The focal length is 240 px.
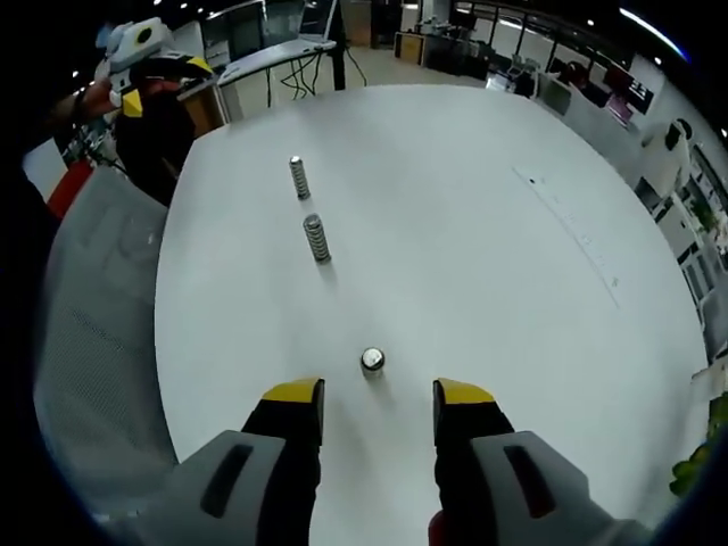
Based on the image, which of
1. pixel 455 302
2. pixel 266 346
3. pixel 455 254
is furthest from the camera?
pixel 455 254

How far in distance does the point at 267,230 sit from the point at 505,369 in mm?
285

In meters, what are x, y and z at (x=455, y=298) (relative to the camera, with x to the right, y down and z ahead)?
(0.077, 0.019, 0.217)

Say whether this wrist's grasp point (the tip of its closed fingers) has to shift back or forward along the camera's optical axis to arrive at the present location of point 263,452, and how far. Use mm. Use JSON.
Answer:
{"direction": "back", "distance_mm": 73}

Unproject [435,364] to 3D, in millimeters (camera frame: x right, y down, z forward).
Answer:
(52, 72, 188)

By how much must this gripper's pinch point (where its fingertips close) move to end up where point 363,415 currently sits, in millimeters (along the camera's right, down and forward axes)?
(-12, 46, 42)

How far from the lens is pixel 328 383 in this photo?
18.0 centimetres

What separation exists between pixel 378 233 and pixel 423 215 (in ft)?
0.196

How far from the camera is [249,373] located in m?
0.180

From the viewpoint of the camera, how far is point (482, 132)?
1.277ft

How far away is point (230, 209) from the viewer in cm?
27.3

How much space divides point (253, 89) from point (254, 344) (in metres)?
3.369

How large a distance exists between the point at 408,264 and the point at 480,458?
19.6cm

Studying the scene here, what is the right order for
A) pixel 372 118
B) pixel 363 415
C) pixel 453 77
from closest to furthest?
pixel 363 415 → pixel 372 118 → pixel 453 77

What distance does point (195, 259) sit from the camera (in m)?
0.235

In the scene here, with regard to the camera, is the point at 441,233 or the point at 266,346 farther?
the point at 441,233

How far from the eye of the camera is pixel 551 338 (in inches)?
7.67

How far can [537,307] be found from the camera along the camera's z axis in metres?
0.212

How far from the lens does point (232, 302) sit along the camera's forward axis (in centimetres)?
21.1

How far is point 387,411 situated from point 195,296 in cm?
22.8

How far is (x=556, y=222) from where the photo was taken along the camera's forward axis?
0.274 meters

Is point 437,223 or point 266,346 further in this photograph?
point 437,223

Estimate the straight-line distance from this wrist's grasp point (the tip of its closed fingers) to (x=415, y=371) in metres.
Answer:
0.069

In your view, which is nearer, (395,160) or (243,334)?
(243,334)

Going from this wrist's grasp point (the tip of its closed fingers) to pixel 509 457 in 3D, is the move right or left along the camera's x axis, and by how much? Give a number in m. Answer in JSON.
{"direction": "right", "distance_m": 0.035}

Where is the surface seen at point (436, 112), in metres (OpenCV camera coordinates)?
(0.137, -0.363, 0.423)

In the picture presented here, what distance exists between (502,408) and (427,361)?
0.085m
